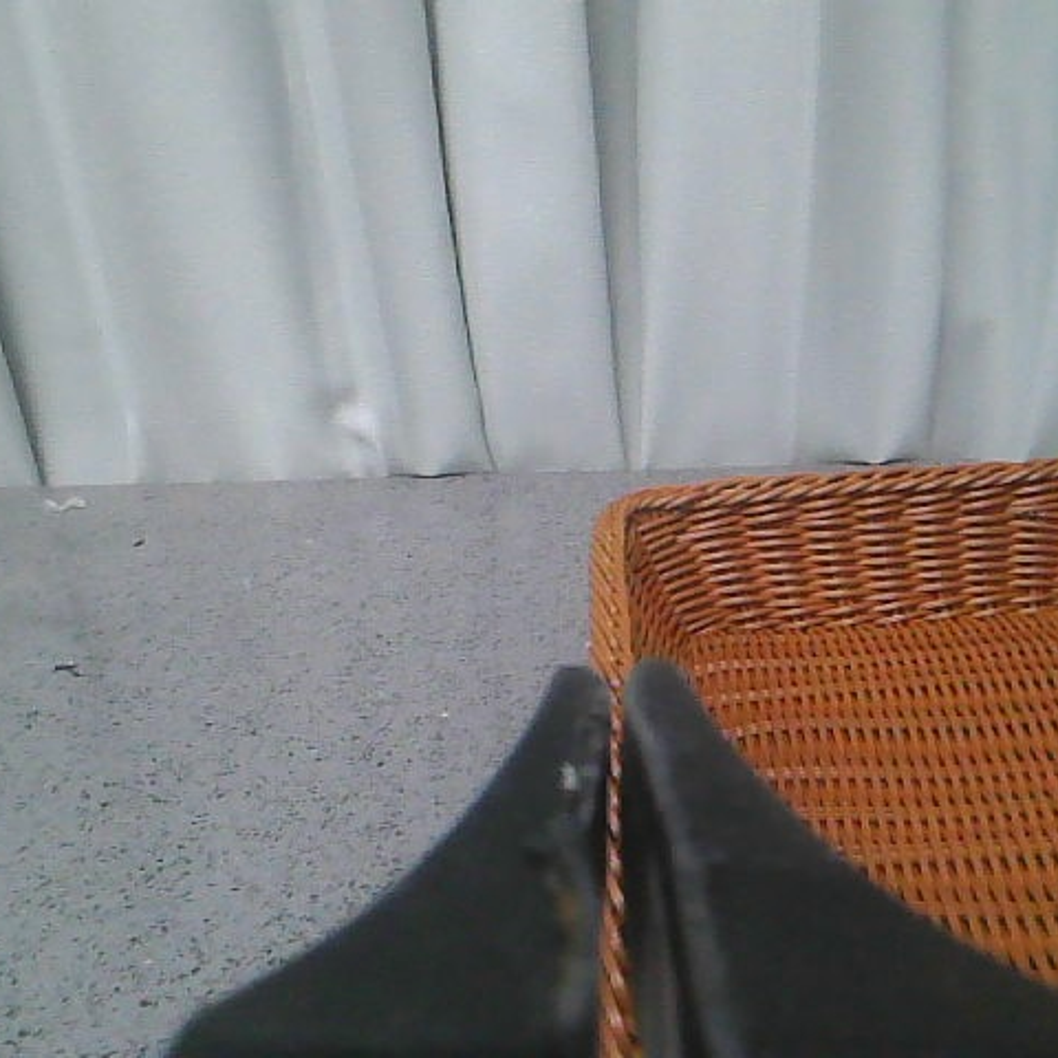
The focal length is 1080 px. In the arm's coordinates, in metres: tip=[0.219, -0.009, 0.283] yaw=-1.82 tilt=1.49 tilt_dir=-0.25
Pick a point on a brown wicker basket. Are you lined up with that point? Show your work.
Brown wicker basket: pixel (1019, 677)
Where the gripper would land, going straight down: below the picture
Offset right in the picture ~ 0.160 m
Offset up in the picture ~ 0.252 m
Picture right, in the arm's axes = (cos(yaw), sin(yaw)) = (cos(-1.82), sin(-1.82)) = (-0.247, -0.969)
Picture up, in the arm's axes = (-sin(yaw), cos(yaw)) = (0.969, -0.247)
Move = offset right * picture right + offset up * picture up = 0.160 * (-0.247, -0.969) + 0.252 * (0.969, -0.247) = (0.205, -0.217) m
Target = tip + move = (0.219, -0.009) + (0.205, -0.217) = (0.424, -0.226) m
Distance to move = sqrt(0.205**2 + (-0.217)**2) = 0.299 m
Lined up (within 0.02 m)? 0.299 >= 0.02, so no
